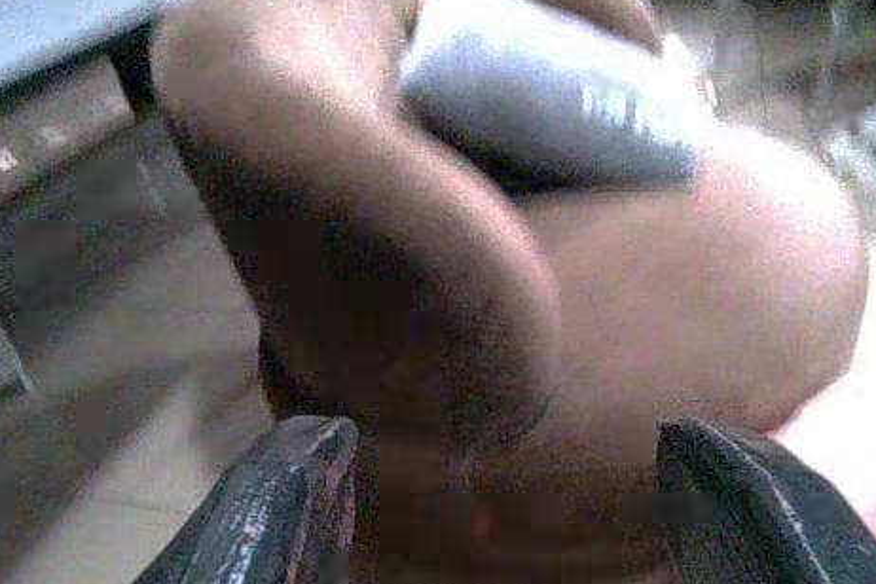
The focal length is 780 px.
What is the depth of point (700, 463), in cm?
8.9
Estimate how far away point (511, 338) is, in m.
0.629
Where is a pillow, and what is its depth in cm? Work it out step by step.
Pixel: (535, 91)
Edge pixels: (413, 33), (694, 167)
Size in the image = √((694 - 413)² + (167 - 33)²) = 311 px
True size ≈ 36.7 cm
Distance = focal length × true size / size in the image = 780 × 36.7 / 311 = 92.0 cm
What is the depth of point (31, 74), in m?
0.684
